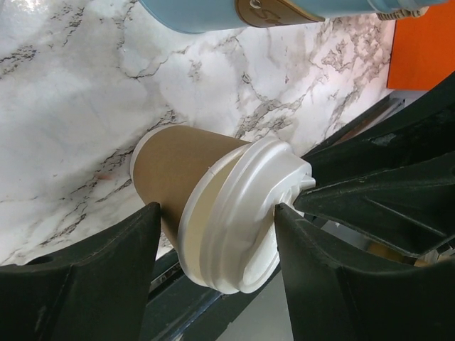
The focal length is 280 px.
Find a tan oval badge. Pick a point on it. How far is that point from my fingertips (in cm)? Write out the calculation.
Where the fingertips would meet: at (217, 209), depth ≈ 14.9 cm
Tan oval badge: at (259, 13), depth ≈ 14.0 cm
Ahead = object depth − fingertip depth = 14.0 − 14.9 = -0.9 cm
Right of the fingertips ≈ 2.2 cm
Down from the fingertips ≈ -10.0 cm
Total distance = √(ahead² + right² + down²) = √((-0.9)² + 2.2² + (-10.0)²) = 10.3 cm
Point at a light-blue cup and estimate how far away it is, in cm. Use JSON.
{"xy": [183, 15], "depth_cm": 17.2}
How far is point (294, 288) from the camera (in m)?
0.106
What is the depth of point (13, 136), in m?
0.147
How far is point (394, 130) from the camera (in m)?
0.158
